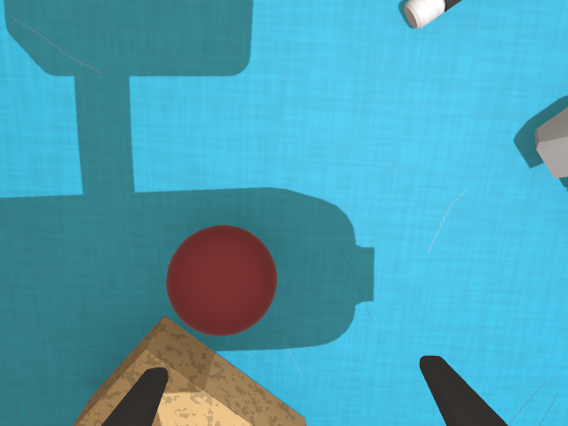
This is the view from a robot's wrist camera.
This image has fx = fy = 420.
the ball at (221,280) / the point at (278,339) distance (centimeters): 6.2
larger camera distance the point at (305,224) or the ball at (221,280): point at (305,224)
est. distance the point at (287,386) to the point at (273,219) (centimeters): 8.0
distance camera to the point at (114,374) (centimeters): 17.8
lens-to-point at (278,339) distance (centimeters): 18.2
the point at (273,219) z-depth (centimeters): 16.6
real distance the point at (114,374) to the point at (110,106) (centimeters): 11.1
the point at (110,106) distance from lens (centimeters): 15.4
